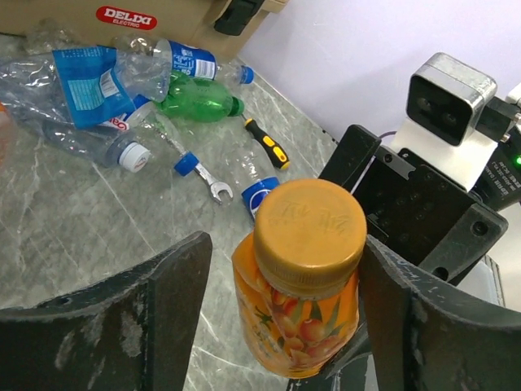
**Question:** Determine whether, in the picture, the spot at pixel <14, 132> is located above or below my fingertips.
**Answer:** Above

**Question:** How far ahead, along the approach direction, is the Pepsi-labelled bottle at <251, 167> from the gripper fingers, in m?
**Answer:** About 0.294 m

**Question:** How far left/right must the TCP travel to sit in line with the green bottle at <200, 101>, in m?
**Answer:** Left by 0.133 m

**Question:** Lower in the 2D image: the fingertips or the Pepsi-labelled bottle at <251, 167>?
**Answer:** The fingertips

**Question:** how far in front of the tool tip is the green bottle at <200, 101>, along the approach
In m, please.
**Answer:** About 0.334 m

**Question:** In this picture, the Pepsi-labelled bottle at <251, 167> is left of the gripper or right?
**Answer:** Left

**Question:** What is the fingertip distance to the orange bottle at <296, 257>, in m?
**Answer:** About 0.034 m

